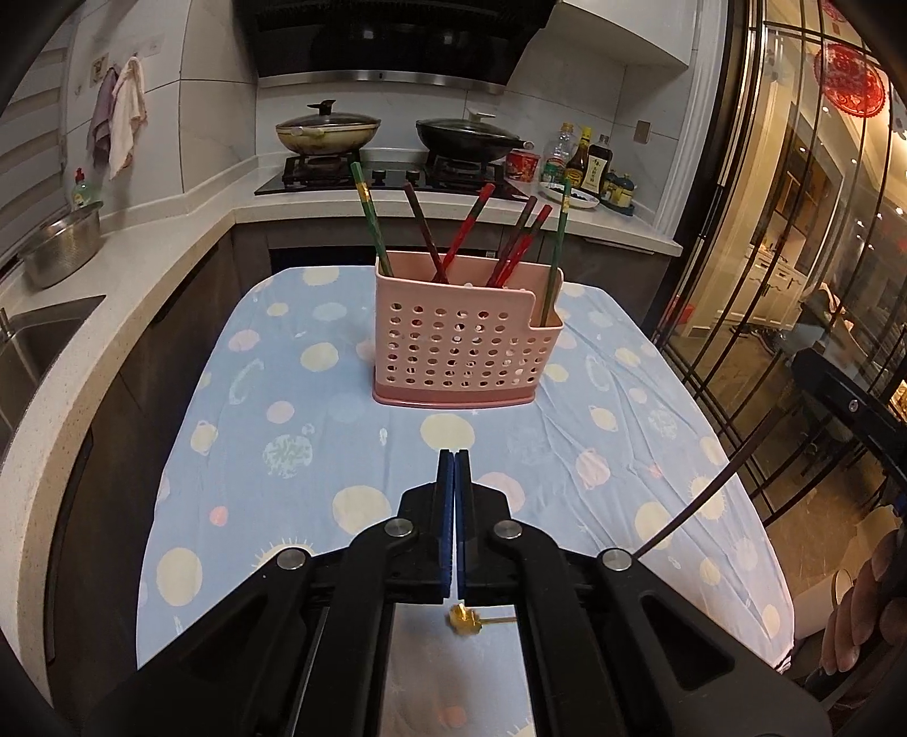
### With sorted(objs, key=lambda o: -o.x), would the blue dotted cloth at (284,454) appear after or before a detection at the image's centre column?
after

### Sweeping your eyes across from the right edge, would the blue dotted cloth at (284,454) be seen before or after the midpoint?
after

